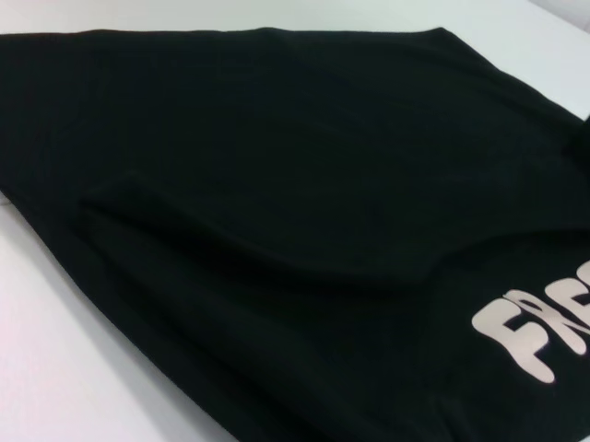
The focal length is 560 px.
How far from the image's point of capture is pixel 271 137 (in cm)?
38.6

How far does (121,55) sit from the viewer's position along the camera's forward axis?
0.427m

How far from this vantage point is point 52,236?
0.268m

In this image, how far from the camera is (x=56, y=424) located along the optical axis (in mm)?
198

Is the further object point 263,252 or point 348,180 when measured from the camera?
point 348,180

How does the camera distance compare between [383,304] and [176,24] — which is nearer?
[383,304]

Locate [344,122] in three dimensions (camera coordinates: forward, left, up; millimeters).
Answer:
(427, -42, 78)

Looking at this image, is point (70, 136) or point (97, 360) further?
point (70, 136)

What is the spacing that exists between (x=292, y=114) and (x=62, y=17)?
20.6 centimetres

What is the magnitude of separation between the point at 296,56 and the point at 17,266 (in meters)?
0.325

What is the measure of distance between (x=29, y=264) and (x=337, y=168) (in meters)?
0.200

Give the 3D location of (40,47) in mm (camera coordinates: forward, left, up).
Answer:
(407, 178, 127)

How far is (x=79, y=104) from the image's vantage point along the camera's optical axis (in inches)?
14.26

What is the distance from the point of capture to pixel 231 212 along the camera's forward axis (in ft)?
1.010

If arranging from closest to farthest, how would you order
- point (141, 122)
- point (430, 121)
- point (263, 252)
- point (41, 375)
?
point (41, 375) → point (263, 252) → point (141, 122) → point (430, 121)

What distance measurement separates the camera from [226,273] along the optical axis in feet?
0.902

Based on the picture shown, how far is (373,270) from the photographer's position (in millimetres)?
292

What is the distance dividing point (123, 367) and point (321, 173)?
188 mm

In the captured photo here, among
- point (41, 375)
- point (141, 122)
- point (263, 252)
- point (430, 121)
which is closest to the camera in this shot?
point (41, 375)

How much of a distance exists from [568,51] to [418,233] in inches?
21.15

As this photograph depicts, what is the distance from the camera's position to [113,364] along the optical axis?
0.733 feet

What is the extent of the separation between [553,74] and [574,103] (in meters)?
0.072

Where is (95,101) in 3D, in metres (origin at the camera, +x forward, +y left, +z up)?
(0.370, 0.126, 0.080)
